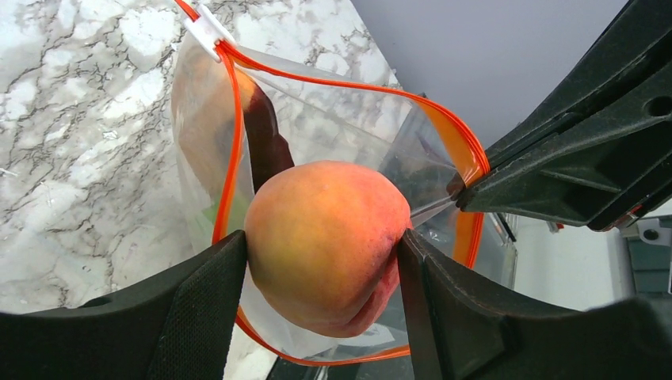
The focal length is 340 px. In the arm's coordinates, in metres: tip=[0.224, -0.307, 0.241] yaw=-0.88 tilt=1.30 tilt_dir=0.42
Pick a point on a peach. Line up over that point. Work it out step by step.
Peach: at (325, 245)
Where the gripper would land: (322, 236)
Offset right in the image ≈ -0.016 m
Offset up in the image ≈ -0.009 m
Image right, in the arm's axes = (cos(yaw), sin(yaw)) = (cos(-0.88), sin(-0.88)) = (0.637, -0.771)
Image up, in the arm's axes = (-sin(yaw), cos(yaw)) = (0.771, 0.637)
Move = offset right × image right + offset up × image up = -0.016 × (0.637, -0.771) + (-0.009) × (0.771, 0.637) = (-0.017, 0.007) m
New position = tip + move = (0.224, -0.307) + (-0.017, 0.007) = (0.207, -0.300) m
Distance to move = √((-0.017)² + 0.007²) = 0.018 m
Lined up before moving (within 0.02 m)? 0.018 < 0.02, so yes
